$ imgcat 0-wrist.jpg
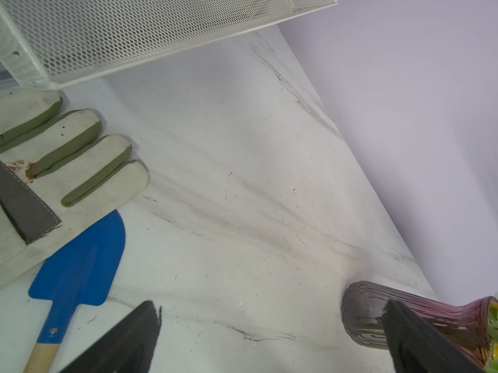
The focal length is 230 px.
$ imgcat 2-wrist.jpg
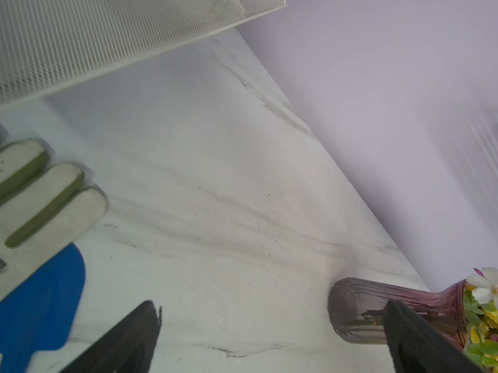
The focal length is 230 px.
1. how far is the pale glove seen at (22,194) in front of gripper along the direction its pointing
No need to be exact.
Around 6 inches forward.
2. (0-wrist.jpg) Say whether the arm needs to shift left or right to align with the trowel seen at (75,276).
Hmm, left.
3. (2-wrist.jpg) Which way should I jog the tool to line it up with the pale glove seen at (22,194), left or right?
Left, judging by the image.
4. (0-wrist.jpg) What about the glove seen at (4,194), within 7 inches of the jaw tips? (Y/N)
N
